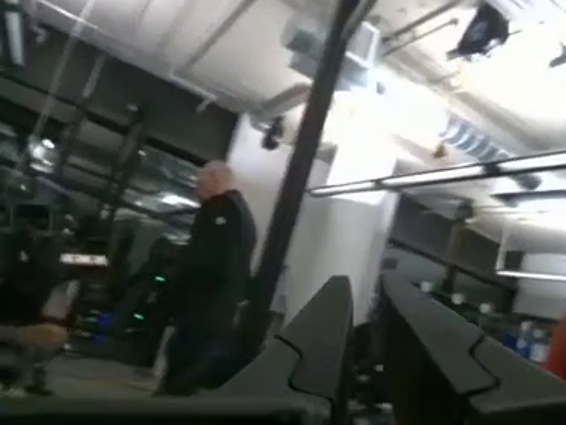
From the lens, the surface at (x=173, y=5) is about 3.31 m away.
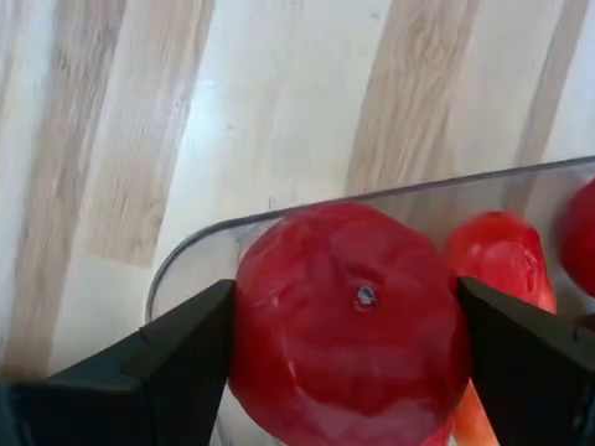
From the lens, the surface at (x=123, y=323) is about 0.23 m away.
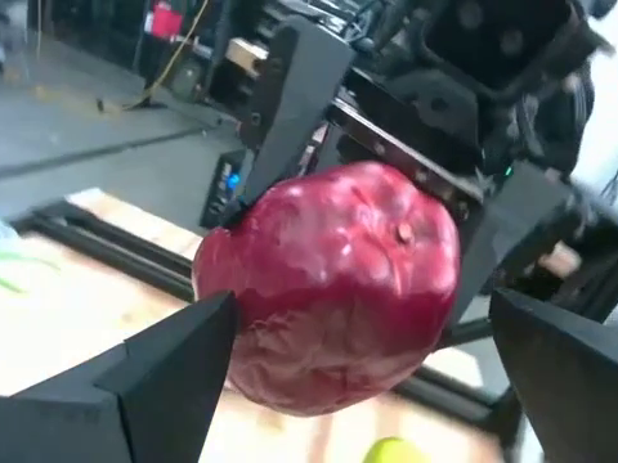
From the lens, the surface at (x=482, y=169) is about 0.17 m away.
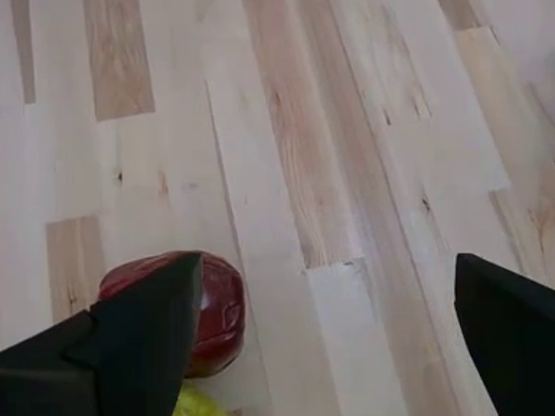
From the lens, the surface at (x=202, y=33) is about 0.39 m away.
